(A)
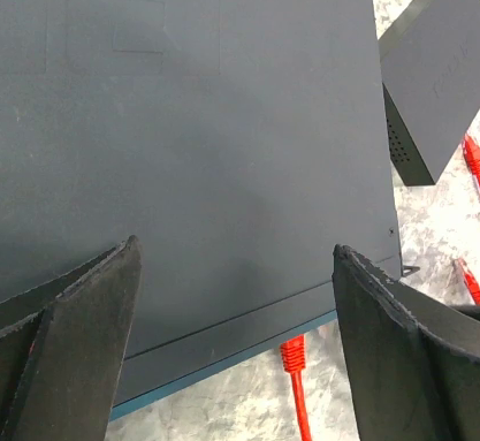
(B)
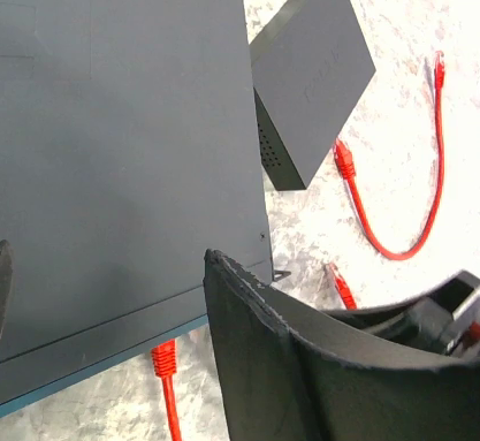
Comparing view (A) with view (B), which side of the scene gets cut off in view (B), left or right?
left
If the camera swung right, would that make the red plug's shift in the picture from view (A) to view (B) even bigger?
yes
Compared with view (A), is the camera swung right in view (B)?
yes
